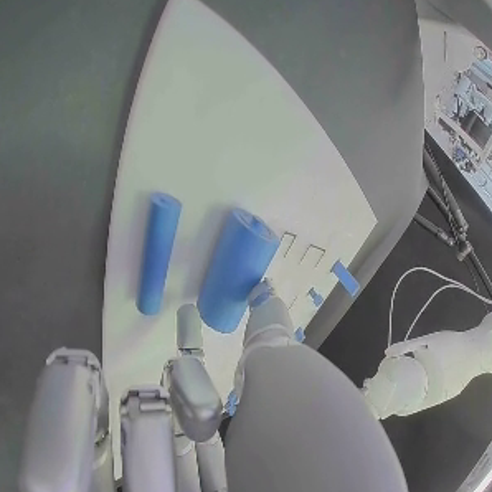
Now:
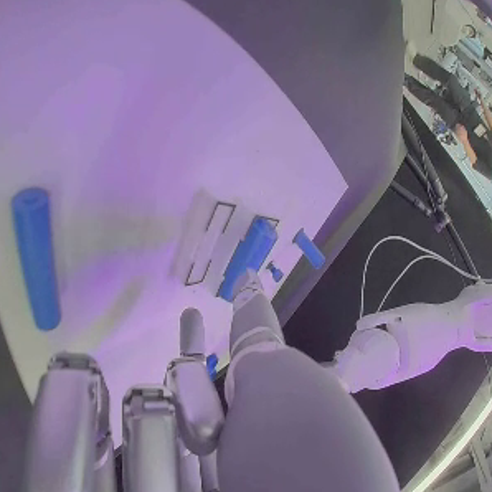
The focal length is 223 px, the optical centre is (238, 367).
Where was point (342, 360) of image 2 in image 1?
[372, 387]
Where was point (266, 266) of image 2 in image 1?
[308, 292]
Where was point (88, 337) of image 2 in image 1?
[165, 331]
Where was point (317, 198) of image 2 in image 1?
[353, 231]
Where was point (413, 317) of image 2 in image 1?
[439, 345]
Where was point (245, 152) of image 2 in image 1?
[303, 191]
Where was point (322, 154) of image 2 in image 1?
[358, 192]
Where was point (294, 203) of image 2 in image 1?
[334, 235]
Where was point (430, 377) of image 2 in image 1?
[456, 406]
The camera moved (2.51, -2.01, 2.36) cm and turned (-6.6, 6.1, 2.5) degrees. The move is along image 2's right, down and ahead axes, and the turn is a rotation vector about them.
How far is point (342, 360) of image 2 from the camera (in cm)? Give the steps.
Match in image 1: (372, 387)
Lens distortion: too large to triangulate
Depth ≈ 34.0 cm
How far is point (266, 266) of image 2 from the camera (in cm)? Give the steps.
Match in image 1: (308, 292)
Lens distortion: too large to triangulate
Depth ≈ 25.4 cm
